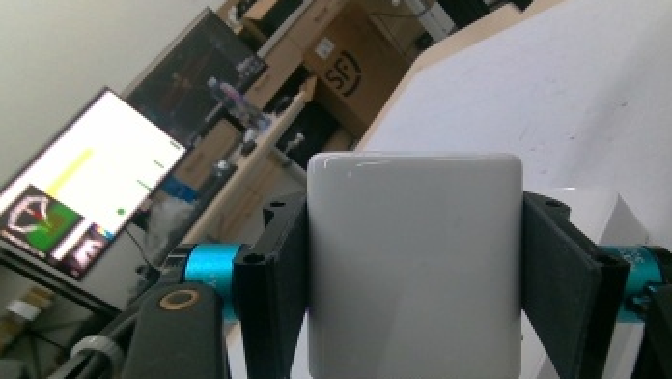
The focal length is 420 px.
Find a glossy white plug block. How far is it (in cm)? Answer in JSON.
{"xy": [416, 215], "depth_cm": 8.0}
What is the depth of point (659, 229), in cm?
18.2
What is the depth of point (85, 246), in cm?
148.5
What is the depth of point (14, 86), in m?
2.101
